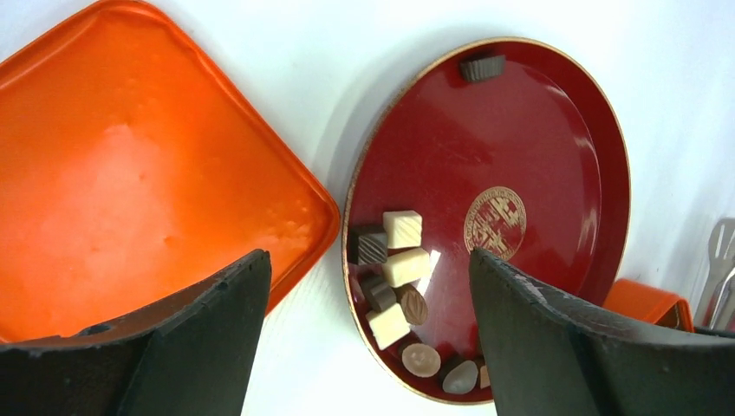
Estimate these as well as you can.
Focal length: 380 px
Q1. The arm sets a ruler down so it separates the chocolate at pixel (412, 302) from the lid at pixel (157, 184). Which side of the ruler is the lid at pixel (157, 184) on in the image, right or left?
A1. Left

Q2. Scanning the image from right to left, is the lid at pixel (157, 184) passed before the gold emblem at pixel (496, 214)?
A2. No

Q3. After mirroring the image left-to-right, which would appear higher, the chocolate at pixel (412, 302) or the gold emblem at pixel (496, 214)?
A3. The gold emblem

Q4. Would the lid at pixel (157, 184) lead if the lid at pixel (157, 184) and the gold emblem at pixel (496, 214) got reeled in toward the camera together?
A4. Yes

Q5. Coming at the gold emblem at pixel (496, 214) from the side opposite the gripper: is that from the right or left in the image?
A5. Right

